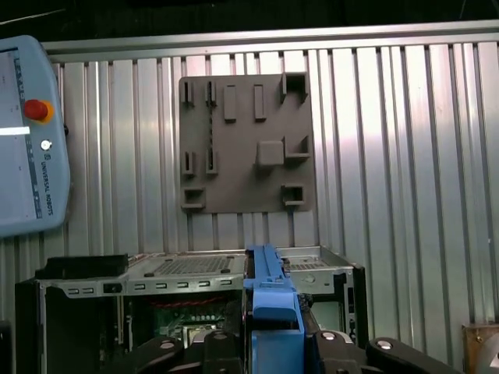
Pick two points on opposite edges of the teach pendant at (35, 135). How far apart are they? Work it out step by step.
Real size ~ 28.8 cm
Edge pixels: (35, 39), (35, 231)
Size in the image = 231 - 39 = 192 px
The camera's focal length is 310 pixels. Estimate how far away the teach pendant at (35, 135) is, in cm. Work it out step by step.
Depth = focal length * real size / size in the image = 310 * 28.8 / 192 = 46.5 cm
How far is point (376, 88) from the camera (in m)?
0.50
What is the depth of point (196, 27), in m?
1.33
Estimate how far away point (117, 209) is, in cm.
48.5
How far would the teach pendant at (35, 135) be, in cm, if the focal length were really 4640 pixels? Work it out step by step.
Depth = focal length * real size / size in the image = 4640 * 28.8 / 192 = 696.0 cm
